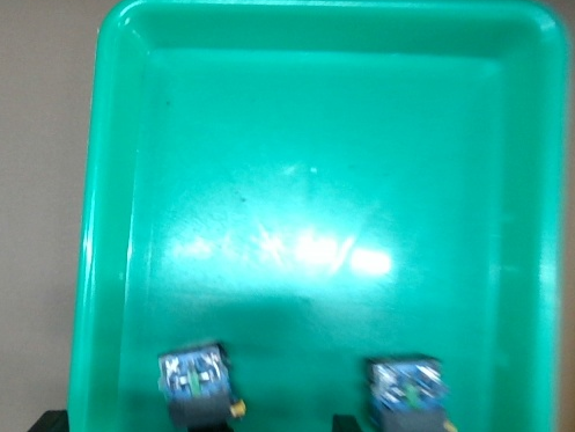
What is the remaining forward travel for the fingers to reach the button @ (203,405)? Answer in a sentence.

The gripper's remaining advance to be level with the button @ (203,405) is 0.062 meters.

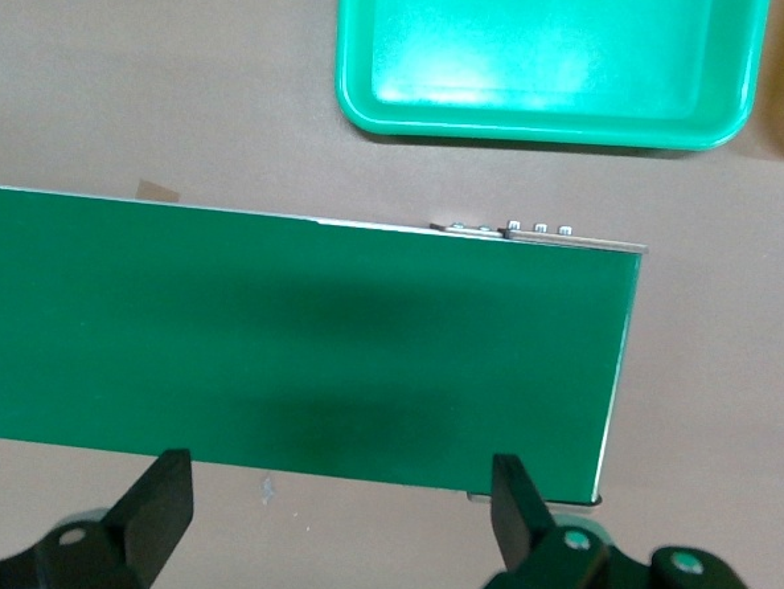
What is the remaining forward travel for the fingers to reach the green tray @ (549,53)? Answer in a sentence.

The gripper's remaining advance to be level with the green tray @ (549,53) is 0.185 meters.

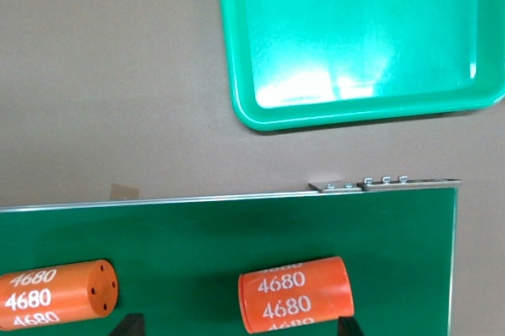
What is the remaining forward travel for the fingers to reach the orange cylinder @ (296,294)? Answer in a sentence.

The gripper's remaining advance to be level with the orange cylinder @ (296,294) is 0.073 meters.

